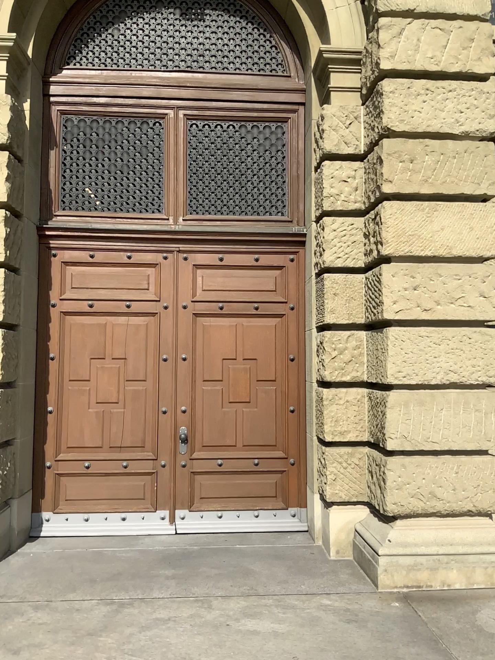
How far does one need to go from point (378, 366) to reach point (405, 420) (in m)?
0.48

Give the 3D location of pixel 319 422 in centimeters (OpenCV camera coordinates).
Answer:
(65, 89, 491)

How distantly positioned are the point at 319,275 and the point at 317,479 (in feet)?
6.06

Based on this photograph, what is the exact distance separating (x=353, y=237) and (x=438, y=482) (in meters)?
2.12

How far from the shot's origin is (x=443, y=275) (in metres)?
4.37

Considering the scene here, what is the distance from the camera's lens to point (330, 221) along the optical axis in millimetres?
4941

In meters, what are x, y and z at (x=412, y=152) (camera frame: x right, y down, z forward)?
(1.35, -1.39, 4.46)

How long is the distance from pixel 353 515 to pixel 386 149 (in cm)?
303

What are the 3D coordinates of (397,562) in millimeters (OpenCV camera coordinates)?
(1101, 1749, 4016)

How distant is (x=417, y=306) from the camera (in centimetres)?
437

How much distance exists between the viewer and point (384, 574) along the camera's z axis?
13.1 feet

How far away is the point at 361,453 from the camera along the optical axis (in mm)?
4621

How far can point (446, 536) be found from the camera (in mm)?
4109

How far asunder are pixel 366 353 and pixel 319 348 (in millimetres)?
461

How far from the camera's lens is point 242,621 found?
11.4ft

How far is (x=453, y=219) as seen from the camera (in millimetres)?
4395

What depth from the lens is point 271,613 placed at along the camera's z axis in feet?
11.8
